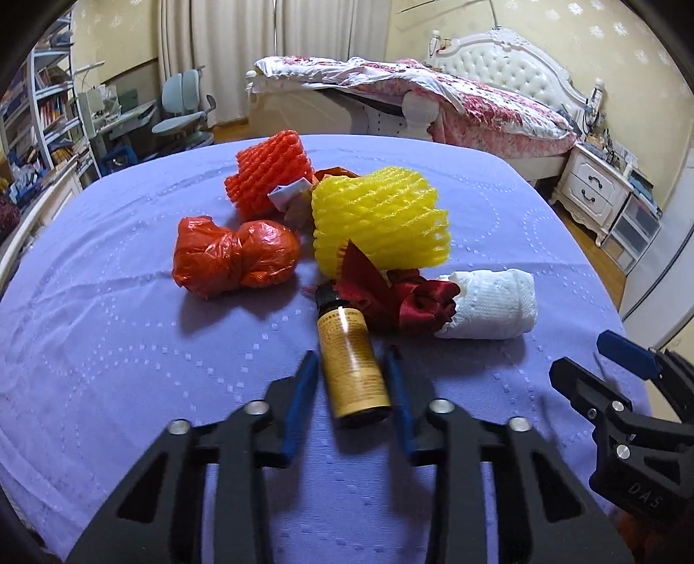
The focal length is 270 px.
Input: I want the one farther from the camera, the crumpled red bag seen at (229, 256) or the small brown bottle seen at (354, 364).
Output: The crumpled red bag sits farther back.
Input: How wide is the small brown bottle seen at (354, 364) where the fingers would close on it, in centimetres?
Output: The small brown bottle seen at (354, 364): about 2.3 cm.
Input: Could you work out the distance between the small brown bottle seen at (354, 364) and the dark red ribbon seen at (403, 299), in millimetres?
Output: About 33 mm apart.
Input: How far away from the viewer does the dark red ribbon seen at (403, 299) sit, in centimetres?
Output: It's about 10.8 cm away.
